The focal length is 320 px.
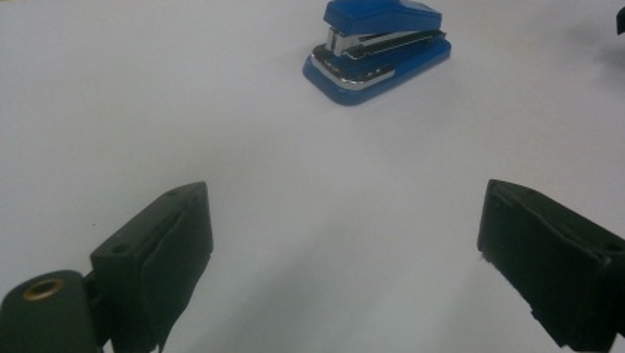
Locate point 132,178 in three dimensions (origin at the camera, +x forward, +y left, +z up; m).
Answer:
(0.177, 0.099, -0.001)

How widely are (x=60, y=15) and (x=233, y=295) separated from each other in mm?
283

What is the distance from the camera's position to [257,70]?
0.812 feet

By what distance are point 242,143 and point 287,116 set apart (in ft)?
0.125

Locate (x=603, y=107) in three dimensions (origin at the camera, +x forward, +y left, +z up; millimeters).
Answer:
(266, -242, 58)

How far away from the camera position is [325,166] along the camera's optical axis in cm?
19.6

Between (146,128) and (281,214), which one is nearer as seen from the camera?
(281,214)

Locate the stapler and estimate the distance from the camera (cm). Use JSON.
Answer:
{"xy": [377, 48], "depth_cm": 23.6}

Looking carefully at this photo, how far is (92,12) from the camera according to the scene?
273 mm

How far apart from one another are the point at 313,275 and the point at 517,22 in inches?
14.35

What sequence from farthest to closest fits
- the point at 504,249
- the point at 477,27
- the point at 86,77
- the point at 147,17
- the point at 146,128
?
the point at 477,27
the point at 147,17
the point at 86,77
the point at 146,128
the point at 504,249

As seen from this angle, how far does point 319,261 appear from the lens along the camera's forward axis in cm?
15.8

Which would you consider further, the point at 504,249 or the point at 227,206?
the point at 227,206

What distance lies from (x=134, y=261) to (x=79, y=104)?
0.647ft

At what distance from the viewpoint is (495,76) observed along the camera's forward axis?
27.8 cm

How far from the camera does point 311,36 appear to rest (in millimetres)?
286

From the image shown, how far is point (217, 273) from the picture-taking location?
0.150 metres

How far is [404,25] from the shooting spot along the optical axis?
0.235 m
